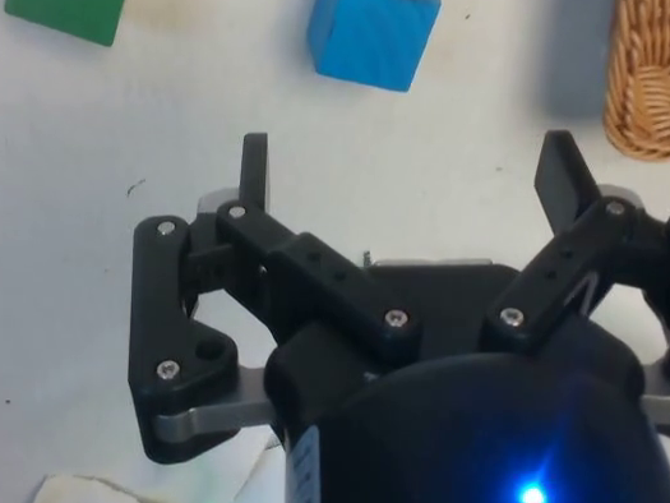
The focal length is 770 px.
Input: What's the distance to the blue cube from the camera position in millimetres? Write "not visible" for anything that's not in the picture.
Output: 374
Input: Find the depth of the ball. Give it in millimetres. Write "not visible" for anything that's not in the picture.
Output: not visible
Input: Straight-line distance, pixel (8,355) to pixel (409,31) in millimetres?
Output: 360
